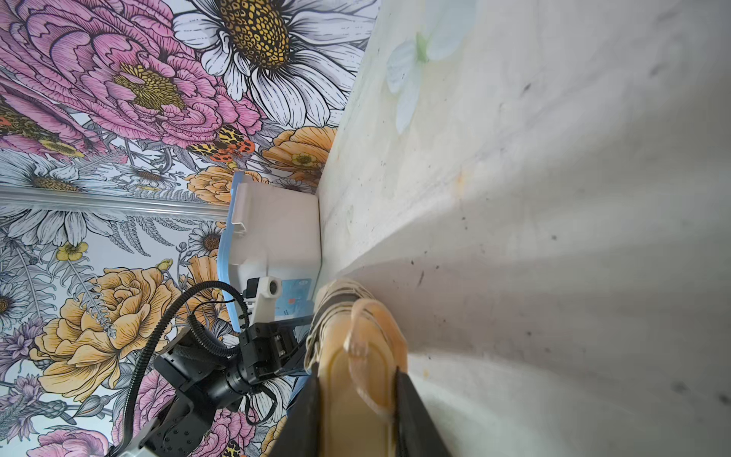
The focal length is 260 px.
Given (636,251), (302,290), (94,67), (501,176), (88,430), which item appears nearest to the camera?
(636,251)

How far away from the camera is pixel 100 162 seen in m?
0.60

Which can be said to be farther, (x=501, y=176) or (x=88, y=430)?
(x=88, y=430)

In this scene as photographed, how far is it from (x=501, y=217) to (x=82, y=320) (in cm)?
104.6

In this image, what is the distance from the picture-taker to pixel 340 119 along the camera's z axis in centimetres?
44.8

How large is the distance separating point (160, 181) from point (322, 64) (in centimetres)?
58.1

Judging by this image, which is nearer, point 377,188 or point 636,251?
point 636,251

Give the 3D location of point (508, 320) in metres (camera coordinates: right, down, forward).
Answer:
(0.062, 0.032, 0.106)

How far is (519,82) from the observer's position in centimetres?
10.8

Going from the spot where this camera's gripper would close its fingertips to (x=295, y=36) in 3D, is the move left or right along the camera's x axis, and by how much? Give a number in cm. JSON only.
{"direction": "left", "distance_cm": 8.3}

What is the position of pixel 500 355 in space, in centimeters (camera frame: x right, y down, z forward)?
(6.0, 4.6, 10.9)

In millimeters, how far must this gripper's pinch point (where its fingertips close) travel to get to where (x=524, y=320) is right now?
67

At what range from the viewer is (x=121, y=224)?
0.78 metres

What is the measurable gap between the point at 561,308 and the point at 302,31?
387 mm

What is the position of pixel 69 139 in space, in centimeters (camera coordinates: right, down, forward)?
(-58.7, -18.8, 51.9)

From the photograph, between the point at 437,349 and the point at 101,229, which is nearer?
the point at 437,349

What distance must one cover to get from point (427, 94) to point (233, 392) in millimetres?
427

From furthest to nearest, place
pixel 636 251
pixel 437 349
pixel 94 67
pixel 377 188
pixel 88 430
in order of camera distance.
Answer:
pixel 88 430 → pixel 94 67 → pixel 377 188 → pixel 437 349 → pixel 636 251

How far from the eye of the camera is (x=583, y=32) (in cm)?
8.5

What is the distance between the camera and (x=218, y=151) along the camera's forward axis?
1.868 feet

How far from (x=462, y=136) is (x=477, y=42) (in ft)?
0.15

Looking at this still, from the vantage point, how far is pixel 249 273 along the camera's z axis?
0.47 metres

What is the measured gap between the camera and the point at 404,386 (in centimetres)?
7.4

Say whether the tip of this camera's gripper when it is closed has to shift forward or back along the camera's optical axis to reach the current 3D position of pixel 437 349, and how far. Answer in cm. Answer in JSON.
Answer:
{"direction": "forward", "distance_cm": 5.6}

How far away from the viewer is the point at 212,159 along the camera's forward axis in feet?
1.95

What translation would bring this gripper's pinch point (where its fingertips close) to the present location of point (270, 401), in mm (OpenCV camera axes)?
(-275, 421, 703)

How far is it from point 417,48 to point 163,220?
911mm
